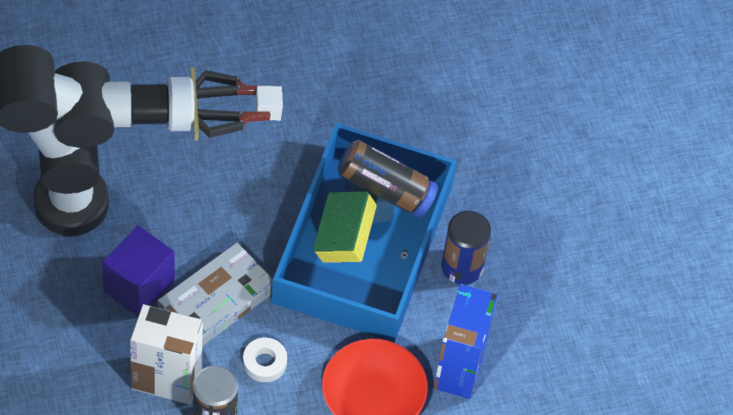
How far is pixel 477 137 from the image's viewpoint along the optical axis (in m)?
4.280

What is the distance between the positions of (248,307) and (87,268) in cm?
25.8

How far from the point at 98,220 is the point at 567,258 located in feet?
2.408

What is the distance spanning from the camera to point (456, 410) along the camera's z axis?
4.029m

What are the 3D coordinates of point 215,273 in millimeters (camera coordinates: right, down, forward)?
(-231, 101, 4087)

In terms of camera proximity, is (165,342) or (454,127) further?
(454,127)

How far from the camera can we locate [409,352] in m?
4.033

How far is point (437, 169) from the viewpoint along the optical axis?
4194 mm

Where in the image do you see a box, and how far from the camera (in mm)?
[220,291], 4072 mm

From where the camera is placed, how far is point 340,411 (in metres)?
3.995

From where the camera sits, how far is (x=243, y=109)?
427.9 centimetres

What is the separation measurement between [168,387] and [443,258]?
0.477 meters

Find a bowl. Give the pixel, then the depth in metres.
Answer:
(374,380), 4.041 metres

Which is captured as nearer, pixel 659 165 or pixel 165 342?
pixel 165 342

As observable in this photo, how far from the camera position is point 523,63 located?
14.299 ft

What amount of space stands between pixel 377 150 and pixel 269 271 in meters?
0.253

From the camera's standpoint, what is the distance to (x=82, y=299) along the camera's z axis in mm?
4085

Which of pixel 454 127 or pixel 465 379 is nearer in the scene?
pixel 465 379

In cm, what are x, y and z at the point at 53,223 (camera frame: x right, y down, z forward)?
(-48.3, 2.5, 411.4)
